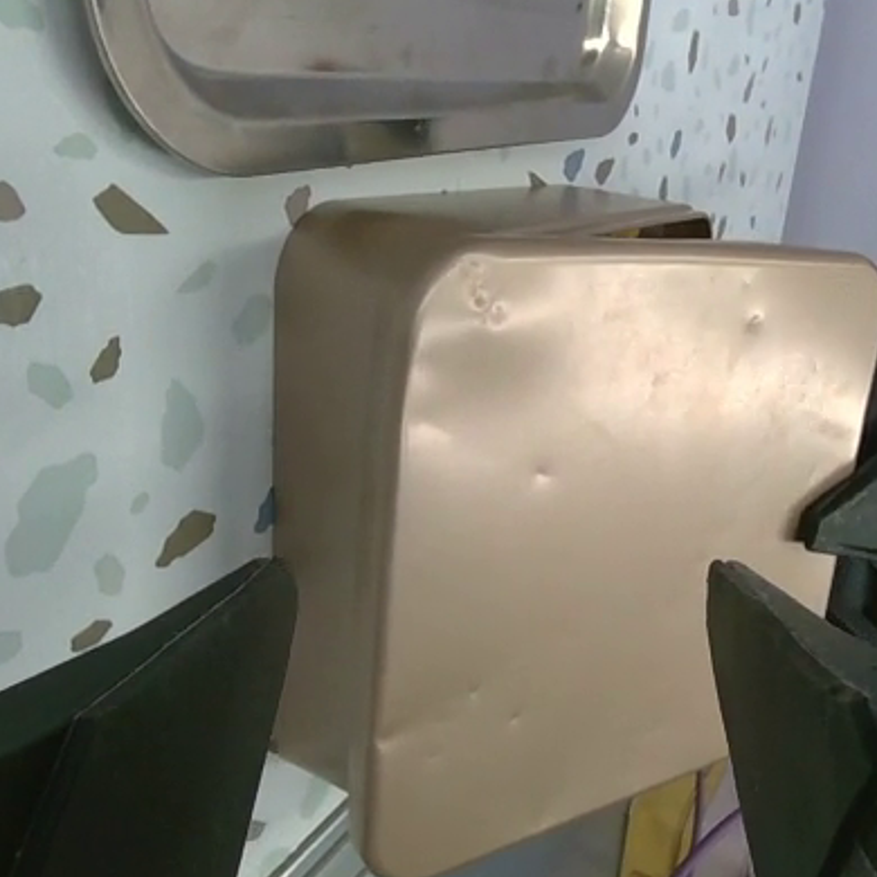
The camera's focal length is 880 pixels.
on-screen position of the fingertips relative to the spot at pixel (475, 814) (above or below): Above.
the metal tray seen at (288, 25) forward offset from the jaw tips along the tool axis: 0.126 m.
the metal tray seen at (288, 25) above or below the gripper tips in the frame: Above.
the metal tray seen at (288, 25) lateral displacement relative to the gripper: Left 0.051 m.
